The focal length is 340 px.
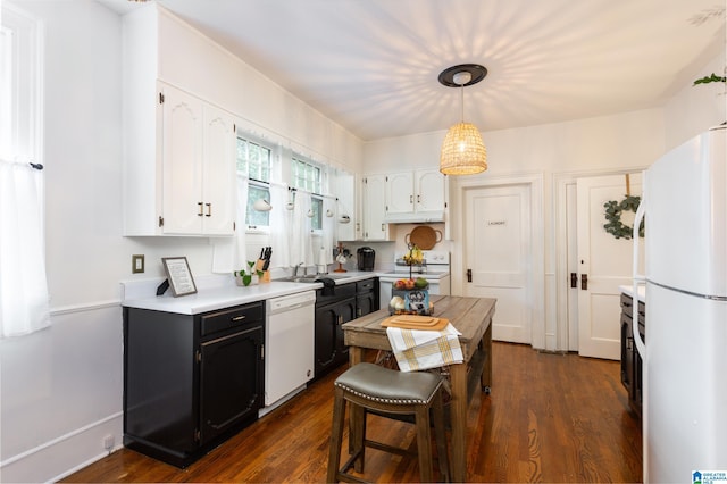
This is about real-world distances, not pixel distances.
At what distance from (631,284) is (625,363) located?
150 cm

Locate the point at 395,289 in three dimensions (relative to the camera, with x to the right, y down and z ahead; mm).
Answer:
(218, 318, 2264)

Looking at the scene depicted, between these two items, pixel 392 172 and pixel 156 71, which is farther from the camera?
pixel 392 172

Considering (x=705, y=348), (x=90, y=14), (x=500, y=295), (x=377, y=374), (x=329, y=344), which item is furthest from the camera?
(x=500, y=295)

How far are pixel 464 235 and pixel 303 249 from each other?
2219mm

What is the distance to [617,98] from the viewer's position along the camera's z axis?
3.43 meters

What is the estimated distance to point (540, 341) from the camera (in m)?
4.11

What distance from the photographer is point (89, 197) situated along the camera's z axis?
2.04 metres

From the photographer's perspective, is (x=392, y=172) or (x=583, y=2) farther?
(x=392, y=172)

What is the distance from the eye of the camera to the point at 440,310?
237 centimetres

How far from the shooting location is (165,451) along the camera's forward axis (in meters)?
1.97

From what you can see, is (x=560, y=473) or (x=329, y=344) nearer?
(x=560, y=473)

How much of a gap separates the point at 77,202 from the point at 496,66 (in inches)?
124

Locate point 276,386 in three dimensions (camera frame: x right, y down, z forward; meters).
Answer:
(-0.66, 1.10, 2.54)

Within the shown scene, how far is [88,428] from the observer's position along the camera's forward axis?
1991 mm

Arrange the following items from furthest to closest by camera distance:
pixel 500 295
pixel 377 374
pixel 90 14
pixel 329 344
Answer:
pixel 500 295 → pixel 329 344 → pixel 90 14 → pixel 377 374

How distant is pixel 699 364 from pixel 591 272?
3.16 m

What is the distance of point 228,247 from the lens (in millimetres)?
2777

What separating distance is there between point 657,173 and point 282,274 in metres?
3.03

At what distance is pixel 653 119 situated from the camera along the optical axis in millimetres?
3689

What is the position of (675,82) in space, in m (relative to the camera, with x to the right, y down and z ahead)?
(2.88, -1.48, 3.11)

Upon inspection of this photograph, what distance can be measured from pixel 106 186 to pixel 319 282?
178 centimetres

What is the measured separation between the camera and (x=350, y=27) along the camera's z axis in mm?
2297
